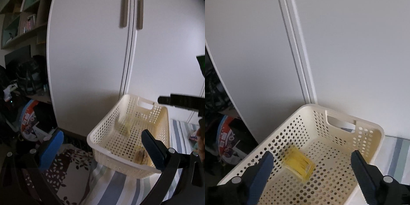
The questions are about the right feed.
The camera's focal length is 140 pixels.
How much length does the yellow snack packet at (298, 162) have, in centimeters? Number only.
8.0
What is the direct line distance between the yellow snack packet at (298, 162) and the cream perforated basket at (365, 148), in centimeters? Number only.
15.2
